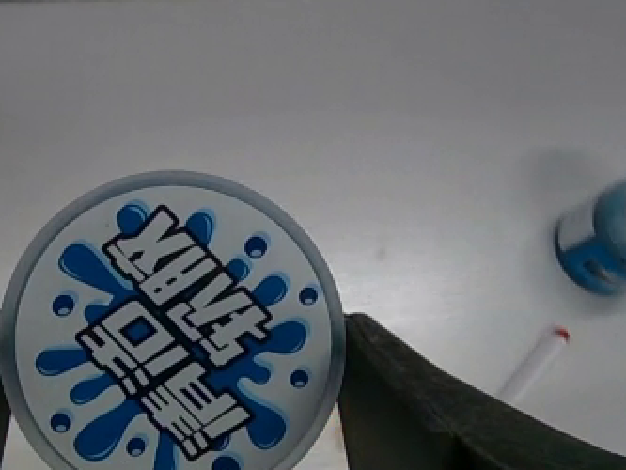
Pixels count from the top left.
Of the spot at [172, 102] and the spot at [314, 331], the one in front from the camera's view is the spot at [314, 331].
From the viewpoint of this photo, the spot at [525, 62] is 559 millimeters away.
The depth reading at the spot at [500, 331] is 481 millimeters.
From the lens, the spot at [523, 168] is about 527 millimeters away.
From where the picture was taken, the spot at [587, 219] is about 475 millimeters away.
